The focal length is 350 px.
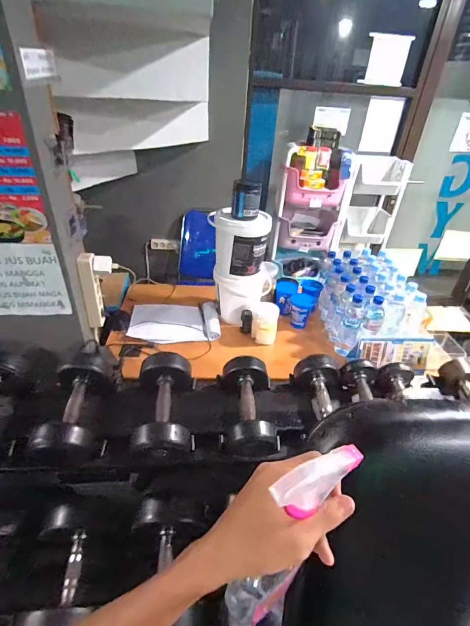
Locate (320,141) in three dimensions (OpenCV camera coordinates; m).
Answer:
(0.506, -1.014, 2.047)

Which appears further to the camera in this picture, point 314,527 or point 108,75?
point 108,75

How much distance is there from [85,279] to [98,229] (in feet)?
3.87

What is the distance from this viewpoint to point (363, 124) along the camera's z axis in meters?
2.44

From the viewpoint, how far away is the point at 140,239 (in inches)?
93.33

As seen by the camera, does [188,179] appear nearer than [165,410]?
No

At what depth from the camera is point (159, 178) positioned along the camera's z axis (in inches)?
87.45

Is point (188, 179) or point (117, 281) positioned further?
point (188, 179)

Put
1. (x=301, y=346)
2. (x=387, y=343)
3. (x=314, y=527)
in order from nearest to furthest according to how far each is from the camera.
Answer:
(x=314, y=527) → (x=387, y=343) → (x=301, y=346)

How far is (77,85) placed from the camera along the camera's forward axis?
1.20m

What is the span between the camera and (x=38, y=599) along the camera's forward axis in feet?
2.63

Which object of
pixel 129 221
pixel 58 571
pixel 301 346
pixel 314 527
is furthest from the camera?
pixel 129 221

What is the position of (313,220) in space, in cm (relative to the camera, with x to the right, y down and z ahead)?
(53.8, -63.6, 237.9)

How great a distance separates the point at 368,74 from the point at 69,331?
2.45m

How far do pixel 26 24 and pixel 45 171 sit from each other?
0.945ft

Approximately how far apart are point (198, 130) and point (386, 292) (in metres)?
1.55

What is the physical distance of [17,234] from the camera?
2.978 ft

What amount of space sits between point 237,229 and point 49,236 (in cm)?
56.3

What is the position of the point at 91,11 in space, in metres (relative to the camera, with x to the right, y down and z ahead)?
(-0.460, -0.967, 1.107)

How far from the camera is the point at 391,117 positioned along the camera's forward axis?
7.834 ft

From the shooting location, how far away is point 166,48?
1.42m

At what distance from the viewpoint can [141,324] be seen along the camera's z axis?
1350 millimetres

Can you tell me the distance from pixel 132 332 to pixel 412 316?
0.99 meters
